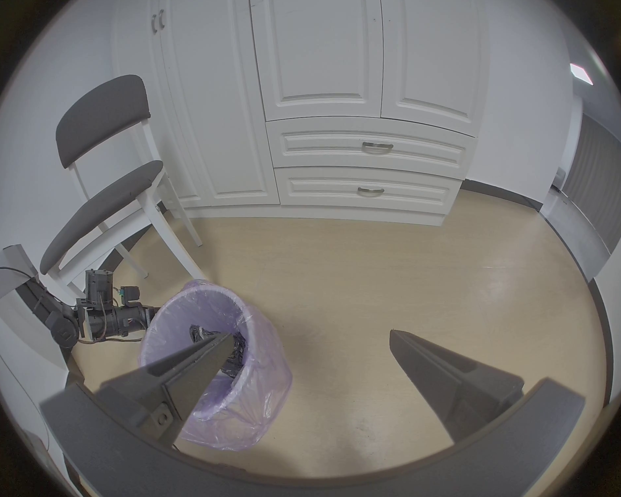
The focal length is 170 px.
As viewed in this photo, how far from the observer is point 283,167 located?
2.093 ft

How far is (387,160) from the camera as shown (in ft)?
1.800

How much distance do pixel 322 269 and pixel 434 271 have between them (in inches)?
16.72

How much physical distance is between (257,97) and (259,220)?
1.812ft

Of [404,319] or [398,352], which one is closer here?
[398,352]

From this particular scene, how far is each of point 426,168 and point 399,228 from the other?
287 mm

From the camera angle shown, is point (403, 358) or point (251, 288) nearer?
point (403, 358)

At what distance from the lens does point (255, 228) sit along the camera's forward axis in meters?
0.805

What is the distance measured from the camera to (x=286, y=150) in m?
0.586

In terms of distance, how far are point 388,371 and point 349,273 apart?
326 millimetres

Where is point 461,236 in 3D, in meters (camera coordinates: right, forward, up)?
(0.740, 0.667, 0.059)

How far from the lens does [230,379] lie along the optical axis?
28.5 centimetres

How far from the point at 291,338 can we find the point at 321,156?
616 millimetres

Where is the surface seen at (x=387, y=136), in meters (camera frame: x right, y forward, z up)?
(0.263, 0.491, 0.383)

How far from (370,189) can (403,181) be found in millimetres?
140

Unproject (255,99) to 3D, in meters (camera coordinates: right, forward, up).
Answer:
(-0.186, 0.455, 0.514)

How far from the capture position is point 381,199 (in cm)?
68.0

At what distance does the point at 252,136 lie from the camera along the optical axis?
21.89 inches

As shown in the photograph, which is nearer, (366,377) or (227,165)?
(366,377)

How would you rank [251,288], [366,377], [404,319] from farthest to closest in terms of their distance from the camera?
[251,288] > [404,319] > [366,377]

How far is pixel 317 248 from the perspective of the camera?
2.221ft

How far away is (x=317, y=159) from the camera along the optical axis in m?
0.596

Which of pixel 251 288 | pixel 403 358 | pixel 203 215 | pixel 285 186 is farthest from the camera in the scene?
pixel 203 215
